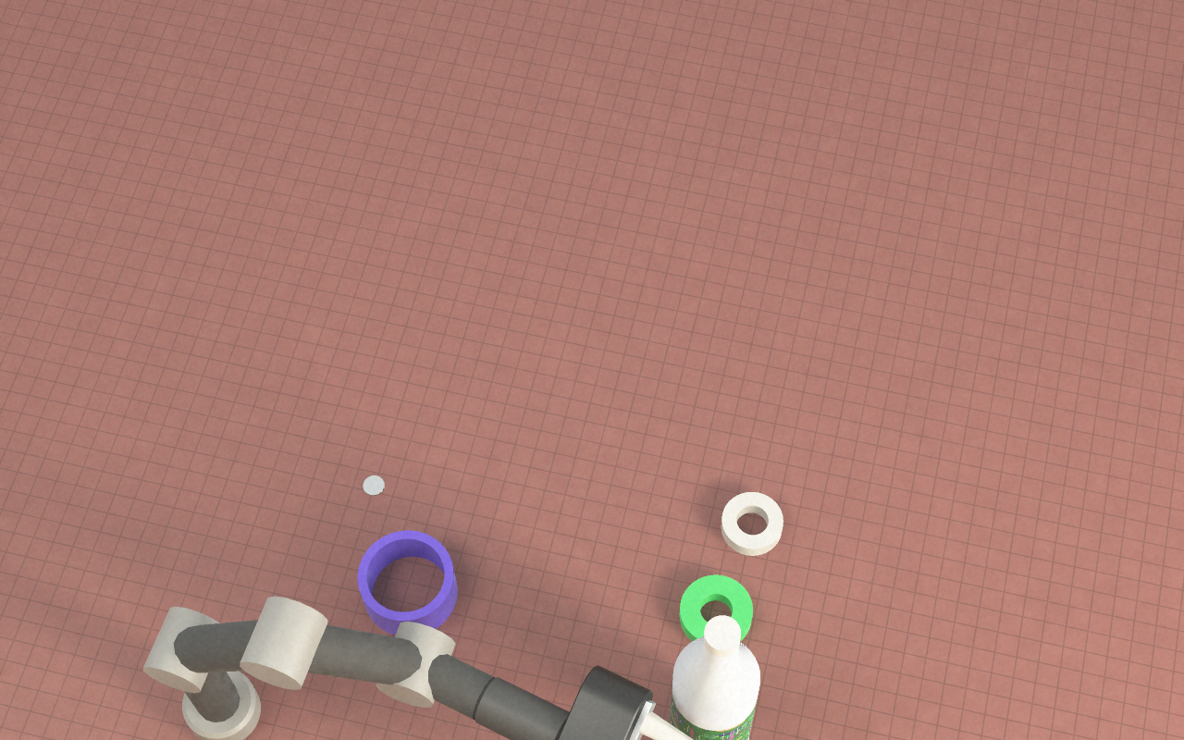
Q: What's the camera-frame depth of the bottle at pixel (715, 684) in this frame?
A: 1.61 m.
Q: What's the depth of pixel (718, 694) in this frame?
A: 1.61 m.
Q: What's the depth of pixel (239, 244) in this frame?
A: 2.07 m.
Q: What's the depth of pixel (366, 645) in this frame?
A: 1.60 m.
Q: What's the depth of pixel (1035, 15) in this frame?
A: 2.20 m.
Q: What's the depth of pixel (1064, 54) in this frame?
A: 2.17 m.
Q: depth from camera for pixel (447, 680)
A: 1.65 m.
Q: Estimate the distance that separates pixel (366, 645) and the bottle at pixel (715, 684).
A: 0.30 m.
